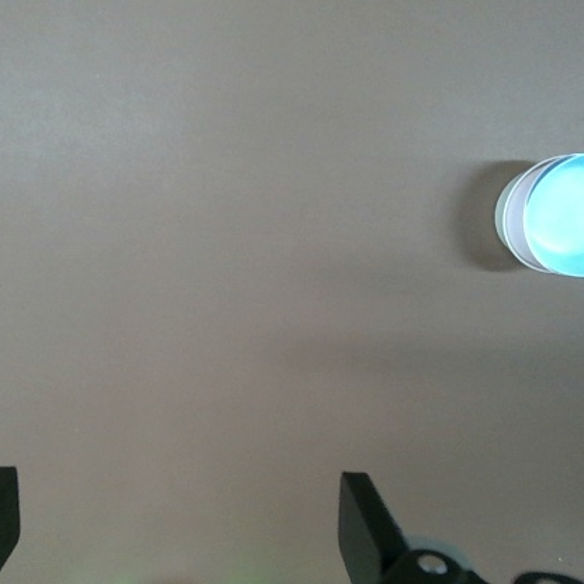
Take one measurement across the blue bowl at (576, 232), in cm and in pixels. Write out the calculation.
True size ≈ 12.1 cm
Opposite edges: (576, 154), (576, 276)
Size in the image = 276 - 154 = 122 px
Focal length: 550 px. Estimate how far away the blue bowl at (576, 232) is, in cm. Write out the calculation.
Distance from the camera = focal length · true size / size in the image = 550 · 12.1 / 122 = 54.5 cm
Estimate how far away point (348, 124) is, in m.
0.580
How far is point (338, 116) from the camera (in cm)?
57.9
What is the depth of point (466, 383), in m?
0.627
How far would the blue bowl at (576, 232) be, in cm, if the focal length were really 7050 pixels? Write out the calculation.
Distance from the camera = focal length · true size / size in the image = 7050 · 12.1 / 122 = 699.2 cm
